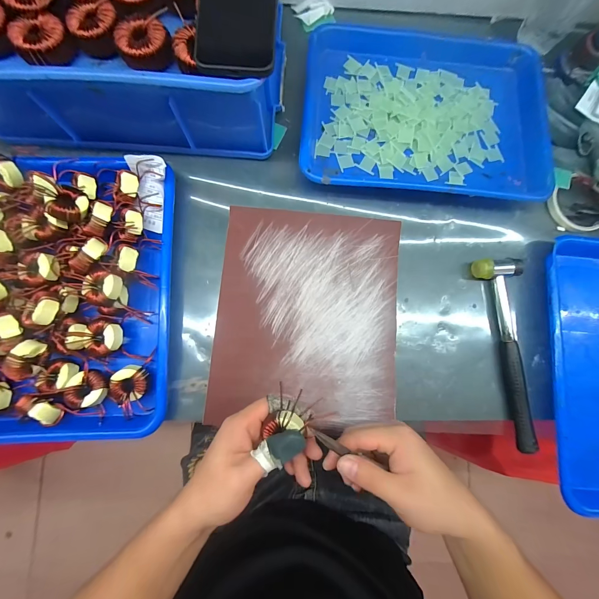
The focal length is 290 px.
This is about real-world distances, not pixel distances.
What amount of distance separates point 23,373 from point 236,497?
0.835ft

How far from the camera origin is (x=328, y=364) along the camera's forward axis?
14.35 inches

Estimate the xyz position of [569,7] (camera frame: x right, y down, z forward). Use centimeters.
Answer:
(36.1, -39.1, 38.7)

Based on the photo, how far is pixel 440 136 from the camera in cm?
40.2

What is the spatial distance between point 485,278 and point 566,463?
23.1 cm

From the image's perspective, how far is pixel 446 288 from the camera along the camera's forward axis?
0.391 m

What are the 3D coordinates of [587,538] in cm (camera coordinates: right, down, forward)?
(98.2, 81.5, 98.5)

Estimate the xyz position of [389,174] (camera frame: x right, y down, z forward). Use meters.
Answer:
(0.122, -0.171, 0.394)

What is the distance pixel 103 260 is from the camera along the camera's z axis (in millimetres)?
346

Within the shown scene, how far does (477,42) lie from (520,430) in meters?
0.556

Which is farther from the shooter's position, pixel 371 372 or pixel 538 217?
pixel 538 217

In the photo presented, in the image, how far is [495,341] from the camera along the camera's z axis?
38.6cm

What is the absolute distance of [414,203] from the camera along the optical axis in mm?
393

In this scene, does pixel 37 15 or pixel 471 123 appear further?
pixel 471 123

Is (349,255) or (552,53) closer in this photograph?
(349,255)

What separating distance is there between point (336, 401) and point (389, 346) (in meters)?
0.097

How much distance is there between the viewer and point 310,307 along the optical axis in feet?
1.226

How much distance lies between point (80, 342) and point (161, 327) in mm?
89

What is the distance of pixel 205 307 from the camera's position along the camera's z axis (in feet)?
1.213

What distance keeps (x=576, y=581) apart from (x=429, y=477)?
1.403m

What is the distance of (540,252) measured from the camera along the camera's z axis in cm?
40.1

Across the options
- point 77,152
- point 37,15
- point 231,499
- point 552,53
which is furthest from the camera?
point 552,53

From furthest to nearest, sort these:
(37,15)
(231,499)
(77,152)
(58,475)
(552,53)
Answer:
(58,475), (552,53), (77,152), (37,15), (231,499)
